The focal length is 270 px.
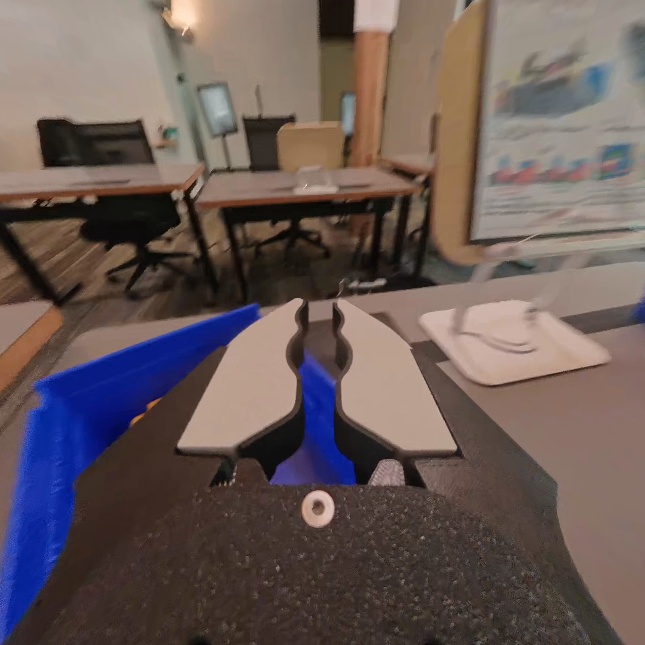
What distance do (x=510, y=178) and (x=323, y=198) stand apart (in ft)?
4.13

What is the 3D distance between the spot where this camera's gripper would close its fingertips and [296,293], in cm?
179.2

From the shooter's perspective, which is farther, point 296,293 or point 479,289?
point 296,293

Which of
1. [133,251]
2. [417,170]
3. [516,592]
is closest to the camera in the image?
[516,592]

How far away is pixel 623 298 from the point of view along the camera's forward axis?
523mm

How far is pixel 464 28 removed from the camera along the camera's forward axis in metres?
0.24

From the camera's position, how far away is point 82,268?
2.30 m

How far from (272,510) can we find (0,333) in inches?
20.41

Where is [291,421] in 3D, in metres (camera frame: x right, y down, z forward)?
(-0.008, 0.025, 0.069)

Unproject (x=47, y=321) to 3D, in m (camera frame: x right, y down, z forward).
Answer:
(-0.404, -0.001, 0.398)

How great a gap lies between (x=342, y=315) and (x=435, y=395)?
4.9 cm

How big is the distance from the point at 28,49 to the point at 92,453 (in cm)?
490.7

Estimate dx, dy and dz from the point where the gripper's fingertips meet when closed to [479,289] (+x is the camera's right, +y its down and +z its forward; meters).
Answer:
(0.318, -0.058, 0.404)

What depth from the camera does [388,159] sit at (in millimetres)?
1838

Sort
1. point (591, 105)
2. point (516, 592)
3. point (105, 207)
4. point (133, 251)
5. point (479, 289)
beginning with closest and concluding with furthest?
1. point (516, 592)
2. point (591, 105)
3. point (479, 289)
4. point (105, 207)
5. point (133, 251)

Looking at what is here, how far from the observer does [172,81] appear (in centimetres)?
357.6

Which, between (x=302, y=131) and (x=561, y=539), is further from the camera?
(x=302, y=131)

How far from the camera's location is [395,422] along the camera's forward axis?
69 mm

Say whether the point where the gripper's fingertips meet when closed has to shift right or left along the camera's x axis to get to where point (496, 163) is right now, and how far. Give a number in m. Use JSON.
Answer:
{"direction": "right", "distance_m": 0.179}

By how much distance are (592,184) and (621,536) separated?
0.35 meters

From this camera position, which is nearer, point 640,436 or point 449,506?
point 449,506

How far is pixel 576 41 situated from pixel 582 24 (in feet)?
0.04

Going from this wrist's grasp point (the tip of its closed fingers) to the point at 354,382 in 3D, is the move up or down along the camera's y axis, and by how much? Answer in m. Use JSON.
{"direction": "down", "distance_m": 0.027}

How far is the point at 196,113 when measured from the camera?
4.74 m

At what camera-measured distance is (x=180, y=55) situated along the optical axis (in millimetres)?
4649

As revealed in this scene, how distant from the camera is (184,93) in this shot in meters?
4.67

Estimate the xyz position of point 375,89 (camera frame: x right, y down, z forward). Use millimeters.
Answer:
(402, -1784, 2069)
